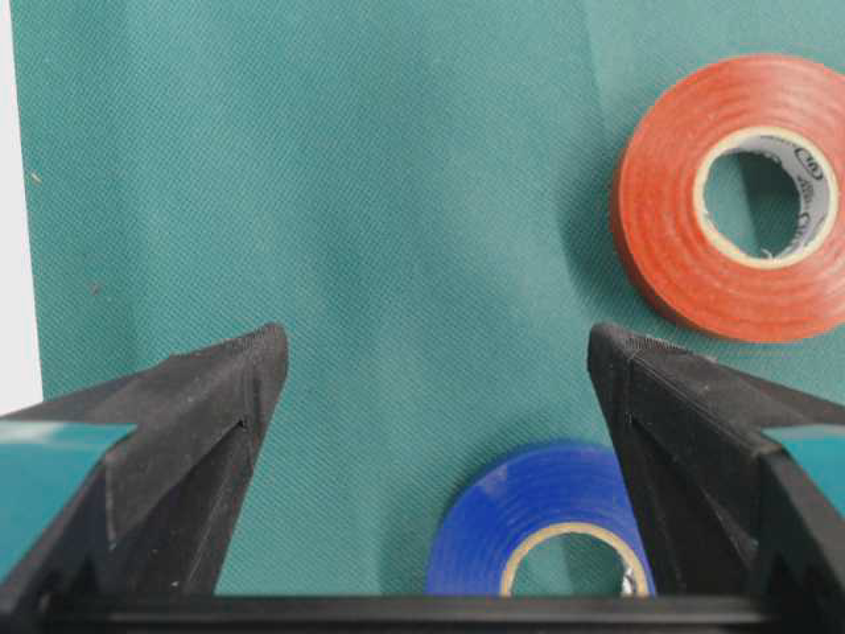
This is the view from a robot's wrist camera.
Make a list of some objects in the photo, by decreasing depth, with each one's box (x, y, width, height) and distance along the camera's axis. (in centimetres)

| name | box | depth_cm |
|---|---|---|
| red tape roll | [611, 55, 234, 287] | 21.5 |
| blue tape roll | [426, 442, 228, 154] | 21.4 |

